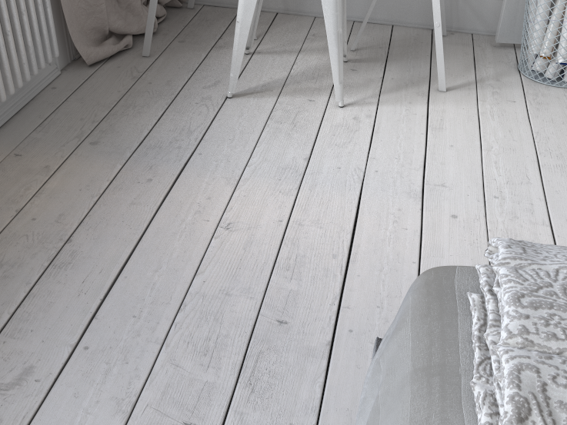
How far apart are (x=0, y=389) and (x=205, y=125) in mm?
1113

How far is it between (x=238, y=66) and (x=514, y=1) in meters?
1.21

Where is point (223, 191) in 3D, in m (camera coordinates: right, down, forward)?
(-0.17, -0.06, 1.91)

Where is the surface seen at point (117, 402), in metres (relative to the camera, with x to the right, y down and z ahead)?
(-0.32, 0.36, 1.32)

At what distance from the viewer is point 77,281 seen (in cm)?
159

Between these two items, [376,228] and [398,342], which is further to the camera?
[376,228]

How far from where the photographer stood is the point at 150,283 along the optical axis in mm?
1593

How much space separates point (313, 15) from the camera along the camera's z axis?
120 inches

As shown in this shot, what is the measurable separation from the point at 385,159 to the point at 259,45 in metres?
0.95

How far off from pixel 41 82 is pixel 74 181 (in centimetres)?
64

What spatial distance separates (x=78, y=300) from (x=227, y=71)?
4.16ft

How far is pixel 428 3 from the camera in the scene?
9.63 feet

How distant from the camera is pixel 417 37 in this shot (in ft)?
9.52

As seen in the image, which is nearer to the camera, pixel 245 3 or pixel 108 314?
pixel 108 314

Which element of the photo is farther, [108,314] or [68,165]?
[68,165]

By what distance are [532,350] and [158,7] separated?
8.40 feet

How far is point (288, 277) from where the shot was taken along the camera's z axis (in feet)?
5.32

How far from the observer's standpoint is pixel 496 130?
2.25 m

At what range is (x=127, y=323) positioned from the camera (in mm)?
1488

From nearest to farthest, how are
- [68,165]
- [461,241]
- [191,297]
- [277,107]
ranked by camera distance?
[191,297] < [461,241] < [68,165] < [277,107]

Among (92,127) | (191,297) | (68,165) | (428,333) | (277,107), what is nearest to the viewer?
(428,333)

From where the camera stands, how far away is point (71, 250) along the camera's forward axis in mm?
1680

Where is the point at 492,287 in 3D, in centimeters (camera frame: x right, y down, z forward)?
(24, 9, 78)
